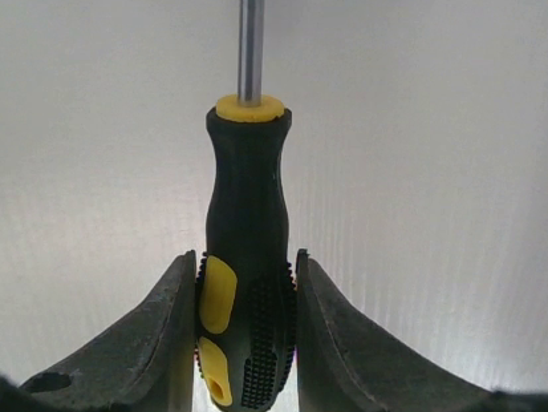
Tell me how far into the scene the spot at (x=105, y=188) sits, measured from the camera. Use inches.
8.2 inches
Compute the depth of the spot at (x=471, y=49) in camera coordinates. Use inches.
7.3 inches
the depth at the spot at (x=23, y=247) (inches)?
8.7 inches
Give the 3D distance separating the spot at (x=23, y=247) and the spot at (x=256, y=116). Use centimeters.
14.3 centimeters
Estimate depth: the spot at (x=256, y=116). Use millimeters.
119 millimeters
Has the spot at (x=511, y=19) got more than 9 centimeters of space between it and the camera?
Yes
